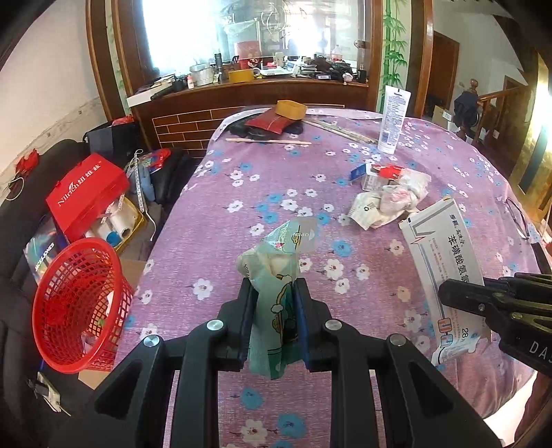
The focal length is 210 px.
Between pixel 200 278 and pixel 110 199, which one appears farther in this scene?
pixel 110 199

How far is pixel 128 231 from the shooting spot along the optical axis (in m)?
0.628

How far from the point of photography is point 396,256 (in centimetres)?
23.9

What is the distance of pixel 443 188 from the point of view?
33.3cm

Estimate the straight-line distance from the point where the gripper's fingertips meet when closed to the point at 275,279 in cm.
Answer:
2.2

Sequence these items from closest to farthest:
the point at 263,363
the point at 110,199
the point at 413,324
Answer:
the point at 263,363 < the point at 413,324 < the point at 110,199

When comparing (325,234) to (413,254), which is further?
(325,234)

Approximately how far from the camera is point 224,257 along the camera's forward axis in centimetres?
25.2

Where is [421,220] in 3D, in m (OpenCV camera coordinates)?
(0.108, -0.007, 0.130)

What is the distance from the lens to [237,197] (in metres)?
0.327

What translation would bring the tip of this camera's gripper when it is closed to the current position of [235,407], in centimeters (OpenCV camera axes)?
(-3.4, 12.1, 0.3)

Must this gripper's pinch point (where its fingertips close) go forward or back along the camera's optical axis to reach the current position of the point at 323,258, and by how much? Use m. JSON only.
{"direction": "forward", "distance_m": 0.114}

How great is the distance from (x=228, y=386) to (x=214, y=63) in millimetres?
1160

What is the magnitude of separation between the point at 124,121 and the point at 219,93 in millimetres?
586

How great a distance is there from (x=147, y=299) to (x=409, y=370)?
254mm

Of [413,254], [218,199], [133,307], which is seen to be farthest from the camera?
[218,199]

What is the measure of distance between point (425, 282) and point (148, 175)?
101.5cm

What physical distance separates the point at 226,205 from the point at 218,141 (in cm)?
24.4

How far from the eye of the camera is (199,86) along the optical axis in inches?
30.57

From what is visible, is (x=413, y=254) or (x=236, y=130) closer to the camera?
(x=413, y=254)

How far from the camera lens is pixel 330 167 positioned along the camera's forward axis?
1.237 ft

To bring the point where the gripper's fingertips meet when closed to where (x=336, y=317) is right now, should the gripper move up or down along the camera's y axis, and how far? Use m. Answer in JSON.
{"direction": "down", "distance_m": 0.054}

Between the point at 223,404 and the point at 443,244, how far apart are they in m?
0.220

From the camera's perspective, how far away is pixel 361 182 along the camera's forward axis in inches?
12.97

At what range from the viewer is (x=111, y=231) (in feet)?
2.026

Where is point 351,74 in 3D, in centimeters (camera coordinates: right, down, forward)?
(32.2, -65.3, 67.3)

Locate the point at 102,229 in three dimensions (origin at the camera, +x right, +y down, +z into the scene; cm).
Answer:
(-66.1, 0.0, 61.6)
